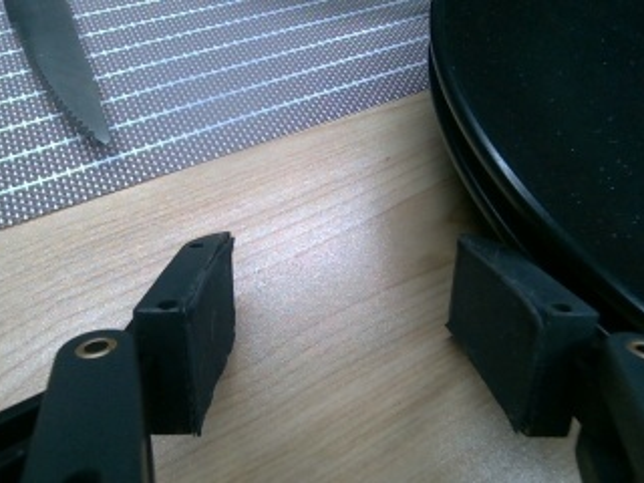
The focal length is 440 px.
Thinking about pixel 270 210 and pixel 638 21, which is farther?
pixel 638 21

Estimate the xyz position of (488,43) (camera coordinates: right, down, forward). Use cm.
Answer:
(4.9, -5.8, 13.0)

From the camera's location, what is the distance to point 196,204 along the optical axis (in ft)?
0.408

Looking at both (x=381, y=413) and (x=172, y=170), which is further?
(x=172, y=170)

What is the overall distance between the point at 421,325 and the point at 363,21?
12.9 cm

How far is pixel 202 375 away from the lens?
2.82 inches

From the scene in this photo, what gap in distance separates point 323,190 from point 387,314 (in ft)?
0.139

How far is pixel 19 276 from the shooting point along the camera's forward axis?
0.107 metres

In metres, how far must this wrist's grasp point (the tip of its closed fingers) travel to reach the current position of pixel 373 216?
0.024

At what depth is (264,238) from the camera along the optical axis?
0.121 m

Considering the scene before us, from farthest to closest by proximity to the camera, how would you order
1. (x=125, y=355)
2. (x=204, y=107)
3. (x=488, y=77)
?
(x=204, y=107) → (x=488, y=77) → (x=125, y=355)

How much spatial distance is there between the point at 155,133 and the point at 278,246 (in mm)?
56

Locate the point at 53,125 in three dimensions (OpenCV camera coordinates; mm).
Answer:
(-85, -36, 133)

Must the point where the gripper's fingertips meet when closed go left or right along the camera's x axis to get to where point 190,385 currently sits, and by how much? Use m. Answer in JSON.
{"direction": "left", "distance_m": 0.025}

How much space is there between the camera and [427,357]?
0.109 meters

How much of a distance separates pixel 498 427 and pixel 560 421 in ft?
0.113

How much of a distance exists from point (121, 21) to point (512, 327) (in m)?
0.171

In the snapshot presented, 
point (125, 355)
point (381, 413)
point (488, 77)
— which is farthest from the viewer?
point (488, 77)

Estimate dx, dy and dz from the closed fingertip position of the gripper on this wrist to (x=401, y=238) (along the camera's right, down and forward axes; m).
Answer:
(0.018, -0.009, 0.012)

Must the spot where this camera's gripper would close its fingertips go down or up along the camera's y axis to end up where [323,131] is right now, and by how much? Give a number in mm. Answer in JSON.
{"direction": "up", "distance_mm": 44}

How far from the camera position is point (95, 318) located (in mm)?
104

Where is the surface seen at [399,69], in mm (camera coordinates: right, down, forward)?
(29, -64, 165)

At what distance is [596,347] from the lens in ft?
0.218

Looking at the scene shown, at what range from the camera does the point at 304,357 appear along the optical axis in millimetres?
105

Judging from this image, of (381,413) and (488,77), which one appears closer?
(381,413)

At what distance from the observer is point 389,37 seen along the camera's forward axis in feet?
0.573
